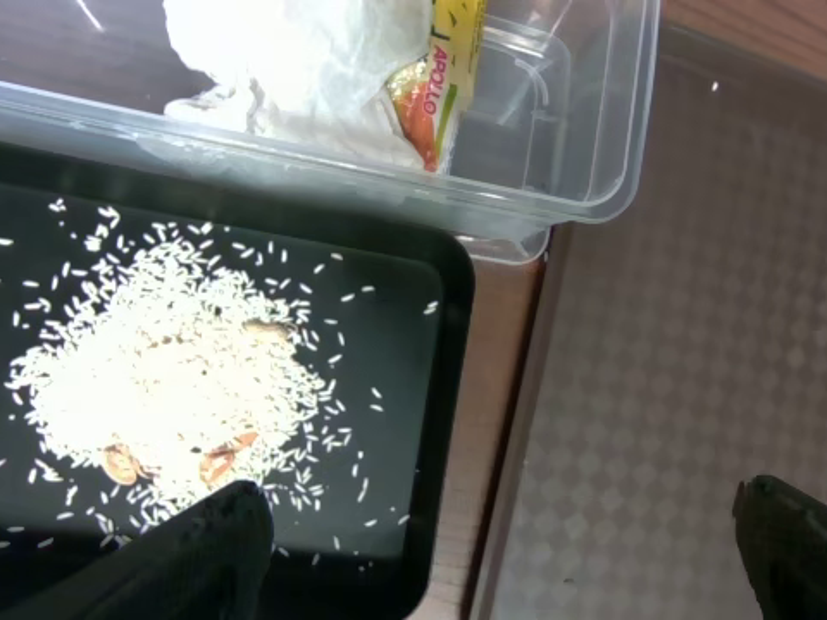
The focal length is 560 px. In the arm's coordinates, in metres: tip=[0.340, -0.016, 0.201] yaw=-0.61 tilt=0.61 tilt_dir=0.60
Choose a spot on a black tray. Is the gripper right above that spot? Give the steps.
Black tray: pixel (2, 179)
Spot straight below the gripper: (400, 416)
Error right in the picture: about -0.191 m
Error up in the picture: about 0.111 m
Picture right, in the arm's axes = (cos(yaw), sin(yaw)) = (cos(-0.61), sin(-0.61)) = (0.820, -0.573)
Picture up, in the arm's axes = (-sin(yaw), cos(yaw)) = (0.573, 0.820)
Move = error right * picture right + error up * picture up = -0.191 * (0.820, -0.573) + 0.111 * (0.573, 0.820) = (-0.093, 0.200) m
Target = tip + move = (0.340, -0.016) + (-0.093, 0.200) = (0.247, 0.184) m
Distance to move = sqrt((-0.093)^2 + 0.200^2) = 0.221 m
Lined up (within 0.02 m)? 0.221 >= 0.02, so no
